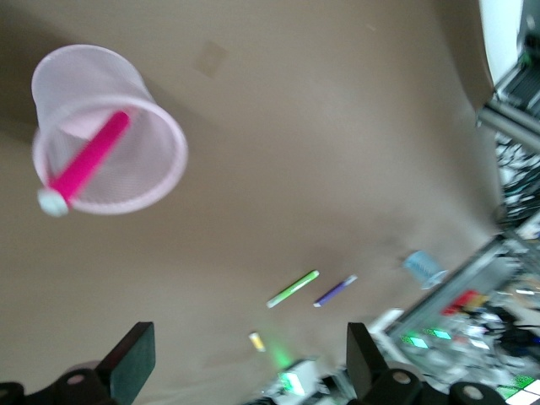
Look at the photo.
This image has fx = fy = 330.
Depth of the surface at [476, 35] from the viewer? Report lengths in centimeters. 47.4 cm
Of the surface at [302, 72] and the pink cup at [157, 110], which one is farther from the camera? The surface at [302, 72]
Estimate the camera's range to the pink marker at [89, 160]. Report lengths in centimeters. 21.9 cm
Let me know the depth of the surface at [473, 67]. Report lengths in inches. 20.7 in
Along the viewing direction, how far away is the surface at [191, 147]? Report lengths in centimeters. 35.7 cm
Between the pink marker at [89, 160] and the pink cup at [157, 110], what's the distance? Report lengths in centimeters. 6.0 cm
